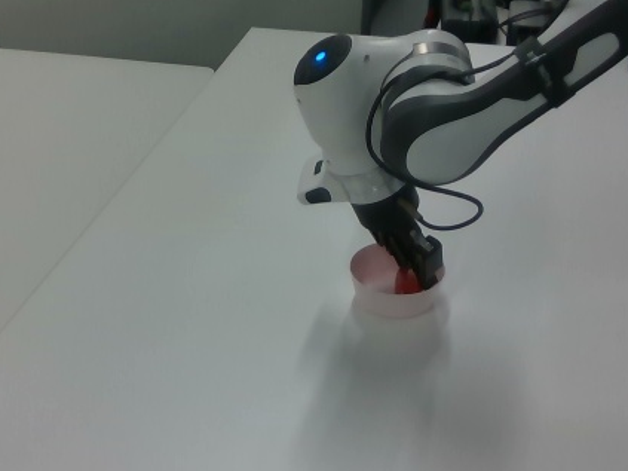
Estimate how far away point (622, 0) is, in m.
0.776
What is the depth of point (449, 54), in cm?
89.8
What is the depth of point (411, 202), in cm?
103.6
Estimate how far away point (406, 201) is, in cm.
102.7
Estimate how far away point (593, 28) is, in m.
0.784
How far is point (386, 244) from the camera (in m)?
1.119
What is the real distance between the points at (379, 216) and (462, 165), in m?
0.183
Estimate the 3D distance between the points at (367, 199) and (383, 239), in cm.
11.8
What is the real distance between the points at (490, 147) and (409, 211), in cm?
19.1
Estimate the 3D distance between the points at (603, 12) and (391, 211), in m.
0.319
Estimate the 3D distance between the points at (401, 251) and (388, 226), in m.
0.054
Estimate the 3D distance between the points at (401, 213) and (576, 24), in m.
0.300
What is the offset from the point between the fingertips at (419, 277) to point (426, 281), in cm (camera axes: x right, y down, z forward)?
-0.1, 0.5, -4.1
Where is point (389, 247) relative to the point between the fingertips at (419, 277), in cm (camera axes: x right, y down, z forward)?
-4.3, -3.7, -2.4
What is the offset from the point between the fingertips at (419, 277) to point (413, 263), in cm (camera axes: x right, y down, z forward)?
-2.2, -1.6, -6.1
